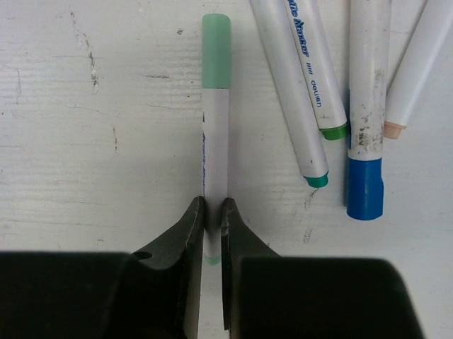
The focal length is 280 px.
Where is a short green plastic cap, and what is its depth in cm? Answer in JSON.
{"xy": [216, 40], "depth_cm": 11.6}
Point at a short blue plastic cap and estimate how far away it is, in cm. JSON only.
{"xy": [365, 183], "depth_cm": 13.1}
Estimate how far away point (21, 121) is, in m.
0.141
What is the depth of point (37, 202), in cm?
15.6
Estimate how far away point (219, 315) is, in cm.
17.6
